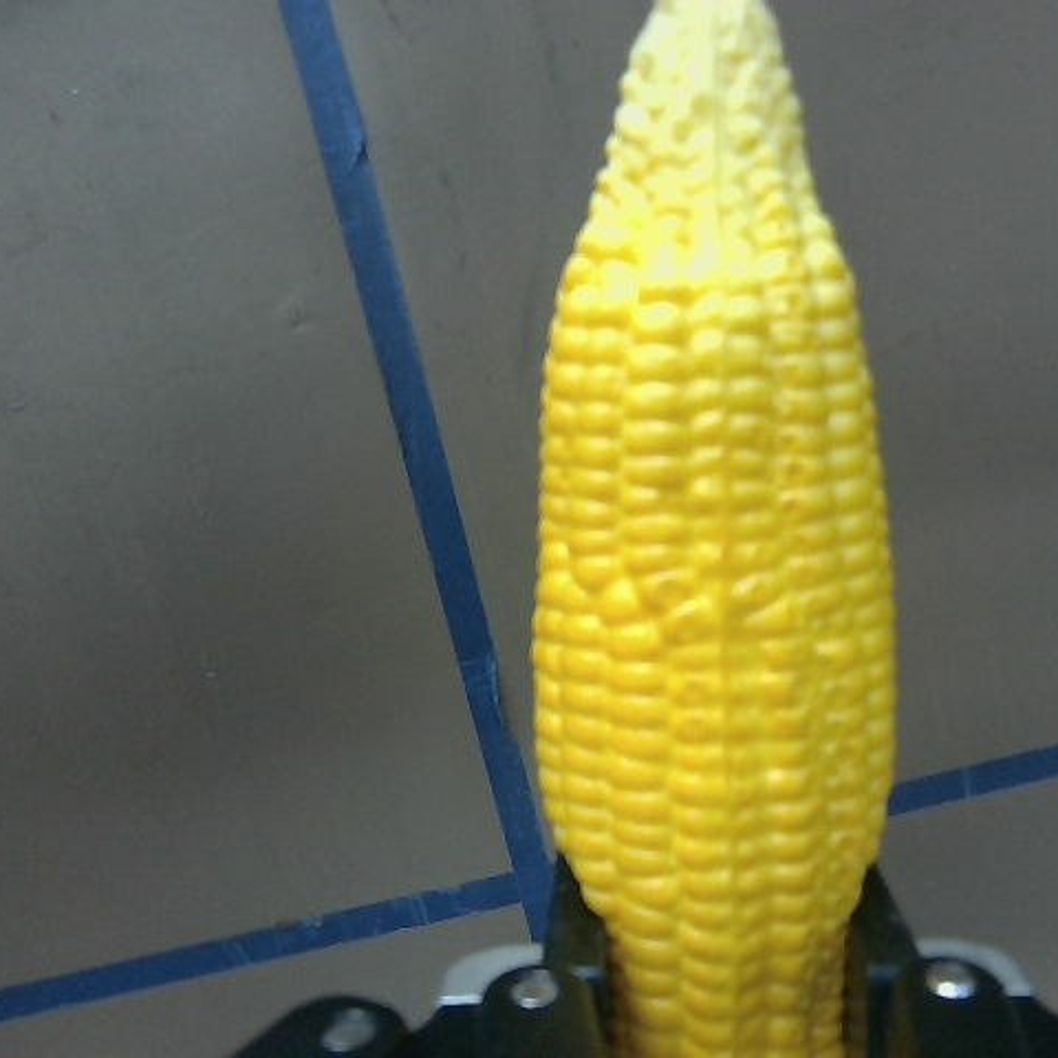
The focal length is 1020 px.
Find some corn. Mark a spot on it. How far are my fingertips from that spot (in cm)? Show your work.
Where the fingertips would meet: at (708, 898), depth: about 16.0 cm
Corn: at (715, 627), depth: about 11.7 cm
Forward = object depth - fingertip depth = 11.7 - 16.0 = -4.3 cm
Right of the fingertips: about -0.2 cm
Down from the fingertips: about -4.7 cm
Total distance = sqrt(forward^2 + right^2 + down^2) = sqrt((-4.3)^2 + (-0.2)^2 + (-4.7)^2) = 6.4 cm
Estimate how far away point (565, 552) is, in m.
0.123
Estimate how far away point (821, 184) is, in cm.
23.8
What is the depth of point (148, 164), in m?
0.223
